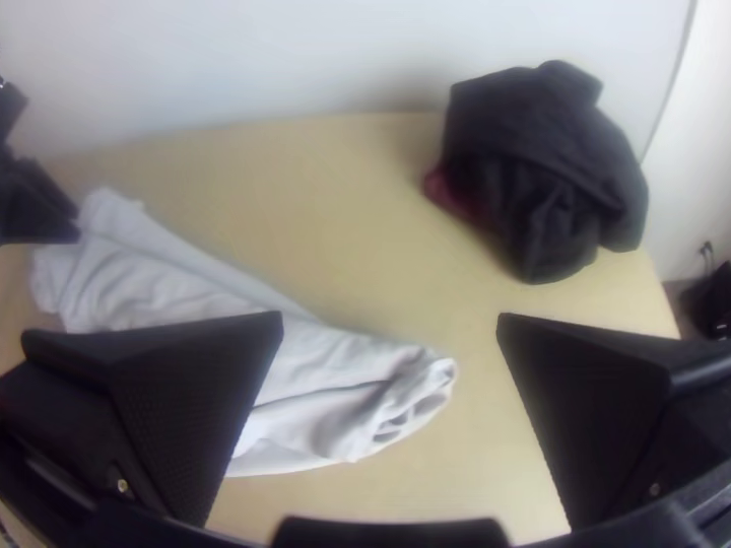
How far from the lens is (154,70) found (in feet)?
1.80

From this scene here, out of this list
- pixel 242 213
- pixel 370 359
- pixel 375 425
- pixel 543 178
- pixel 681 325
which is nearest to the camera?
pixel 375 425

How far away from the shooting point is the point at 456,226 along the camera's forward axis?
1.181ft

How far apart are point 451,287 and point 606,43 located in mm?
574

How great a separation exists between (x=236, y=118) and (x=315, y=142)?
1.004 feet

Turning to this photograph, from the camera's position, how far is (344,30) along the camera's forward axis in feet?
1.62

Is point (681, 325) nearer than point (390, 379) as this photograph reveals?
No

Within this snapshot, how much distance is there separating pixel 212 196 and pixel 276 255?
0.517 feet

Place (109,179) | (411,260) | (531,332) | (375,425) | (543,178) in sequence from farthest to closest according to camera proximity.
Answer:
1. (109,179)
2. (411,260)
3. (543,178)
4. (375,425)
5. (531,332)

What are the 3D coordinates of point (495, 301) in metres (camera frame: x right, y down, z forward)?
(0.118, 0.027, 0.304)

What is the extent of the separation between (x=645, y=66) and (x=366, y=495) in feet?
2.70

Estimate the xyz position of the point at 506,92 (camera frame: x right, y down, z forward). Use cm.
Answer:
(14.6, -18.7, 30.7)

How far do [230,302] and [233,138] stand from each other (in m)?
0.36

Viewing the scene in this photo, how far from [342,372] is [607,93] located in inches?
28.15

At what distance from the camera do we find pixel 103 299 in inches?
11.55

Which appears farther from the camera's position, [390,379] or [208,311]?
[208,311]

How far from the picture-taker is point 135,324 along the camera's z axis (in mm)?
268

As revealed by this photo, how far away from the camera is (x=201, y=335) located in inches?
2.74

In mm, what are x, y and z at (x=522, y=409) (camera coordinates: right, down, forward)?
(122, 112, 245)

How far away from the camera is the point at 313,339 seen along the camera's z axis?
0.844 ft

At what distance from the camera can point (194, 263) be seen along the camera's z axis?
333mm

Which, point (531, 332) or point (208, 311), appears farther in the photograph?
point (208, 311)

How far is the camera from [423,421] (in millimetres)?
244
